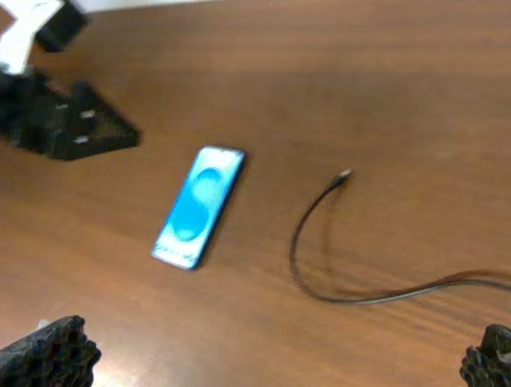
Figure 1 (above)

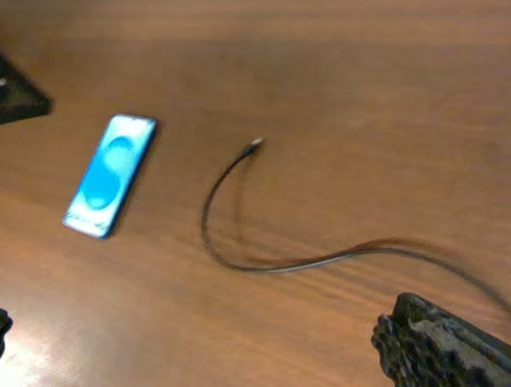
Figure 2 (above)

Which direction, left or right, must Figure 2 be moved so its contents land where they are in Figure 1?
Right
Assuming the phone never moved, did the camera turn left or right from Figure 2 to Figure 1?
Left
